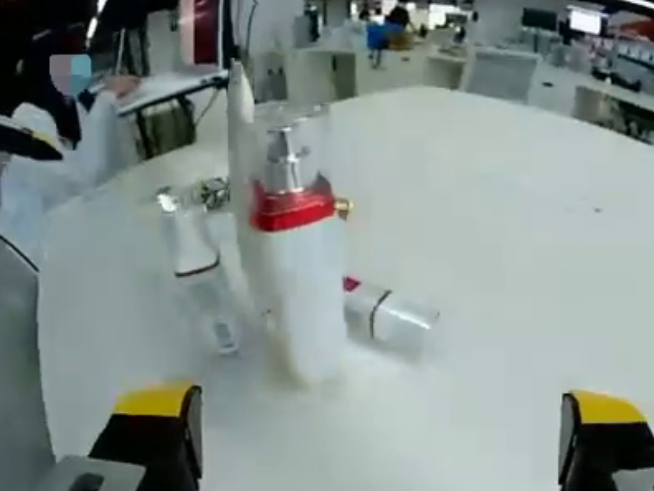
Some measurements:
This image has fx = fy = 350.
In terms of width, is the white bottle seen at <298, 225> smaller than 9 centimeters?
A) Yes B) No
A)
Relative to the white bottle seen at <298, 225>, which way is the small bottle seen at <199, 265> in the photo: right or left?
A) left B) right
A)
